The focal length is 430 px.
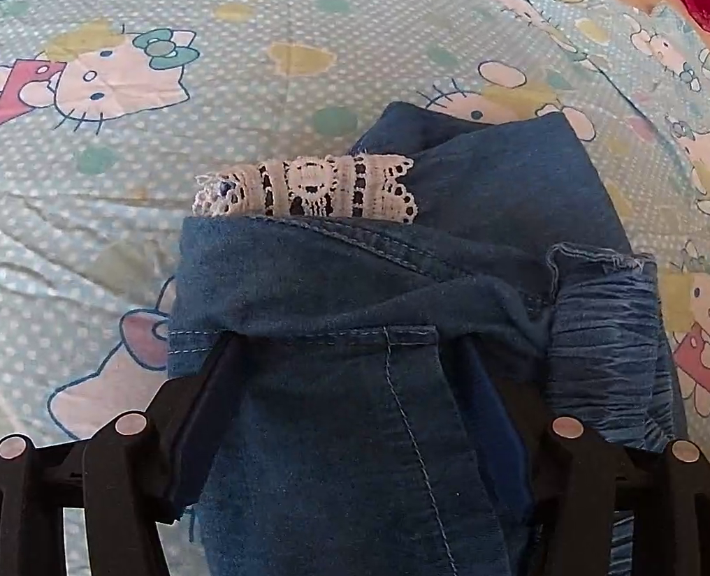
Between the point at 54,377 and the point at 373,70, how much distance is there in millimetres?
201

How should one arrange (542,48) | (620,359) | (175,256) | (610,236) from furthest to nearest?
(542,48)
(610,236)
(175,256)
(620,359)

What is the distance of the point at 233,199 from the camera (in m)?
0.12

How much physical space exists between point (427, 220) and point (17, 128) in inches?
7.33

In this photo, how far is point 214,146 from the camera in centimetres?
16.5

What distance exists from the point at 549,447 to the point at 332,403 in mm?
57

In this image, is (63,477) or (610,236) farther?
(610,236)

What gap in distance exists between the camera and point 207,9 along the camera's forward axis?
0.646 ft

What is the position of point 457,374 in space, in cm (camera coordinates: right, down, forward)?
(2.8, 2.4, 11.5)

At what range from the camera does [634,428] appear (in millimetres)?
110

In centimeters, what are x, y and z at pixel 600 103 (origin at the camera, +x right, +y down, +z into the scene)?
(18.1, -12.9, 25.6)

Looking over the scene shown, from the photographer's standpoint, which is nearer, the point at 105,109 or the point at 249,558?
the point at 249,558

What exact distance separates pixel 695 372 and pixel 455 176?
168mm

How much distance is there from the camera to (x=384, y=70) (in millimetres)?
206

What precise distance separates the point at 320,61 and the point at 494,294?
15.2 cm

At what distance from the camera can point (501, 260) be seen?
0.465ft

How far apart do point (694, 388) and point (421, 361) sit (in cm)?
17.0

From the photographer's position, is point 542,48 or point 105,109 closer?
point 105,109

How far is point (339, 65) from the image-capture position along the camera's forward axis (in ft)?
0.66

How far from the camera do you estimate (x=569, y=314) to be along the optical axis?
12.9 centimetres

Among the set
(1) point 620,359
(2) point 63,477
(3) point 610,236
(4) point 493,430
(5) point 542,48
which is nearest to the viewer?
(2) point 63,477

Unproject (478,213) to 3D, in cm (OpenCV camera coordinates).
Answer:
(4.8, -2.8, 15.9)

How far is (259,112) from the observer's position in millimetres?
177
